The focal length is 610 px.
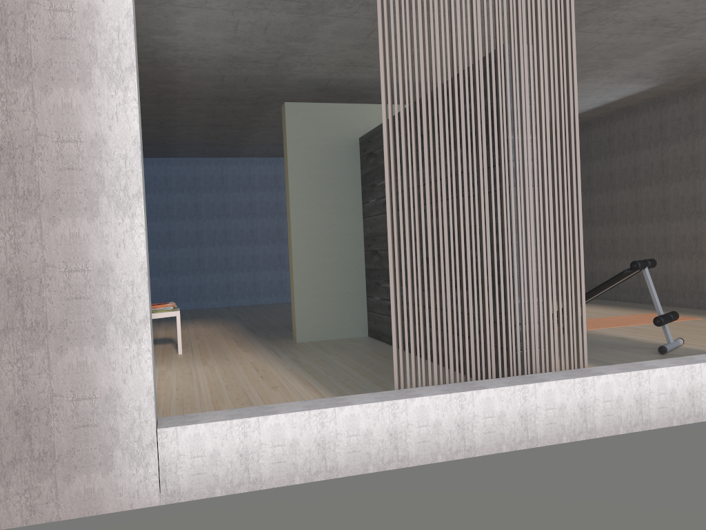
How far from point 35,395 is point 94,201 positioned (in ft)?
2.53

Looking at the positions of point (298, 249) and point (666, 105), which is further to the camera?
point (666, 105)

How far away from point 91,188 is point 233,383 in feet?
8.05

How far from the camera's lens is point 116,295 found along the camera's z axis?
2.41 metres

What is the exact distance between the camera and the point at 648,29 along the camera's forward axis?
5397 mm

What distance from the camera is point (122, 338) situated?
2421 millimetres

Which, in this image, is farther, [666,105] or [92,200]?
[666,105]

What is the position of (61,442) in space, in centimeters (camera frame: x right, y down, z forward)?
(-113, 68, 236)

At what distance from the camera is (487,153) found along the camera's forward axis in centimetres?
395

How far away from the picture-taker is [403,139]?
9.74 feet

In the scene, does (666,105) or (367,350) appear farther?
(666,105)

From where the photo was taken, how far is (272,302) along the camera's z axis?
11.6 meters

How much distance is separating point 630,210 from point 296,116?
5153 mm

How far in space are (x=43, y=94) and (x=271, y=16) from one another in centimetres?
275

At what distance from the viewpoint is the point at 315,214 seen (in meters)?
6.47

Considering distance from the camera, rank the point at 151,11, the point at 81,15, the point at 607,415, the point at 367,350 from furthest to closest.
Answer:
the point at 367,350, the point at 151,11, the point at 607,415, the point at 81,15

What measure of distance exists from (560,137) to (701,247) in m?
5.37

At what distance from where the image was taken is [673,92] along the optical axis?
786cm

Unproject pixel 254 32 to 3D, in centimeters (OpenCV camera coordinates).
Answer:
(-81, -191, 501)

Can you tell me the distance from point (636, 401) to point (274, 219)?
9133mm

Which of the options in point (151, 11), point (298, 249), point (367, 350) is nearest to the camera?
point (151, 11)

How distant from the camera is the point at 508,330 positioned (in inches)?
124

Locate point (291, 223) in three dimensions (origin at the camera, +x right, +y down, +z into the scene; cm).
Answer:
(-64, -43, 640)
